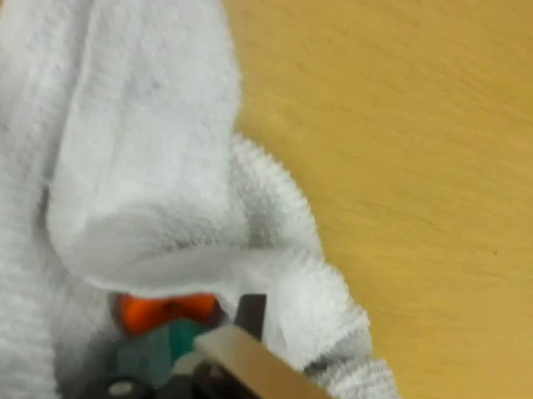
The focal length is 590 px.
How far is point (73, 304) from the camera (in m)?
0.219
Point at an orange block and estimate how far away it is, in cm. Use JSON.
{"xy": [161, 312], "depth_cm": 23.1}
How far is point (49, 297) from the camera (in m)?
0.212
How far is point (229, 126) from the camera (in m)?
0.230
